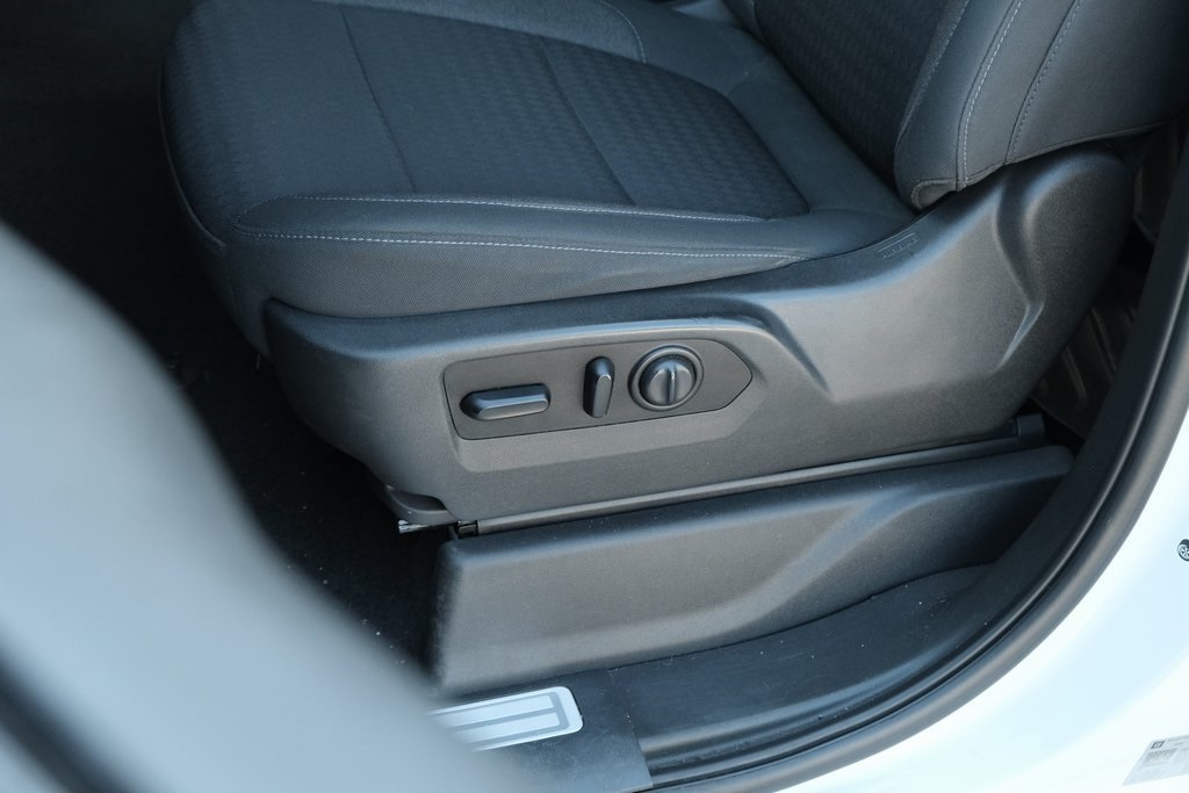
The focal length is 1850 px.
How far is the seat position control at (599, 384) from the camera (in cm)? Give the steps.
Edge pixels: (601, 356), (595, 418)
Actual span ≈ 4.3 cm
Span in pixels = sqrt((601 - 595)^2 + (418 - 356)^2) = 62 px
Distance = focal length * actual span / span in pixels = 1850 * 4.3 / 62 = 128.3 cm
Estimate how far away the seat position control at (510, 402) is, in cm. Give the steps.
Edge pixels: (460, 408), (550, 398)
Actual span ≈ 6.1 cm
Span in pixels = sqrt((550 - 460)^2 + (408 - 398)^2) = 91 px
Distance = focal length * actual span / span in pixels = 1850 * 6.1 / 91 = 124.0 cm
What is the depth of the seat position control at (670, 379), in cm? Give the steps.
Edge pixels: (632, 379), (700, 379)
Actual span ≈ 4.8 cm
Span in pixels = 700 - 632 = 68 px
Distance = focal length * actual span / span in pixels = 1850 * 4.8 / 68 = 130.6 cm
